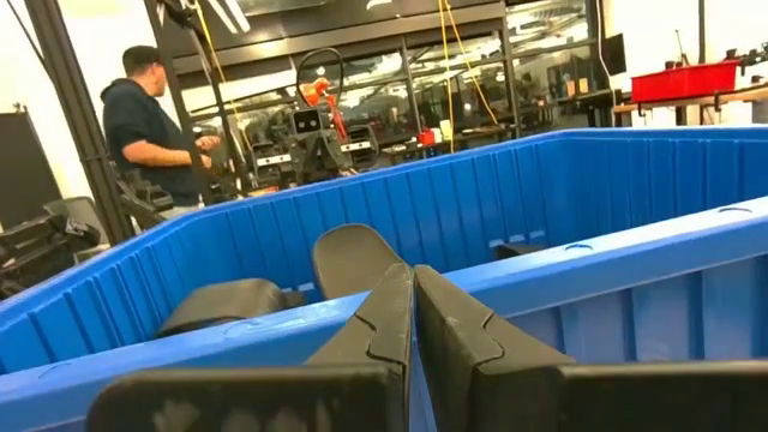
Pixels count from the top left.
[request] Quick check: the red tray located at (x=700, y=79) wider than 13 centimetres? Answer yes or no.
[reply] yes
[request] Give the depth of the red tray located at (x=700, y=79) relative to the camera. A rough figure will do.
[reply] about 271 centimetres
